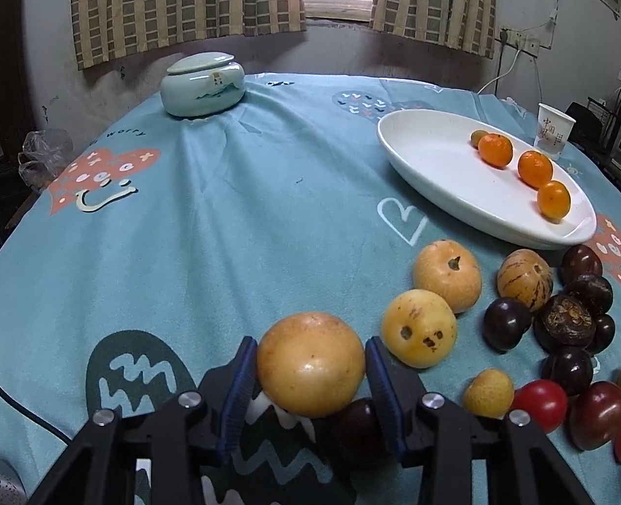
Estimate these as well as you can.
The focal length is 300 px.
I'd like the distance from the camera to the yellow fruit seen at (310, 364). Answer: 0.105 meters
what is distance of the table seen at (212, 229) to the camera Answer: 0.208 meters
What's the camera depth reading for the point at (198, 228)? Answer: 0.209 meters
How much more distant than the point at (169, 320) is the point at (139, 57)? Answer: 0.671 meters
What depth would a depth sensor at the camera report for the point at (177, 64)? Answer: 0.363 meters
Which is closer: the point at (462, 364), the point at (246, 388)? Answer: the point at (246, 388)
